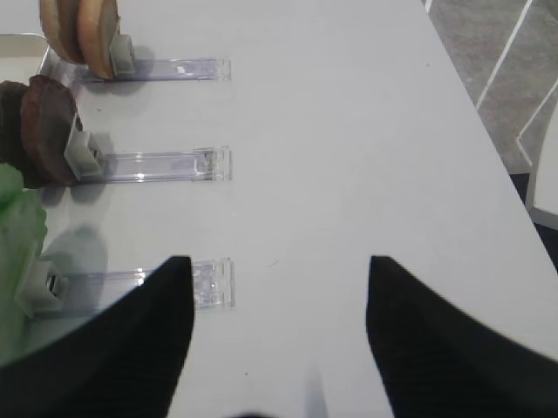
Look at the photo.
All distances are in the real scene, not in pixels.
The distance from the point at (276, 90) to the point at (534, 316) is 33.2 centimetres.
The point at (276, 90) sits 48.6 centimetres from the camera.
In this photo, of the point at (481, 335) and the point at (502, 271), the more distant one is the point at (502, 271).
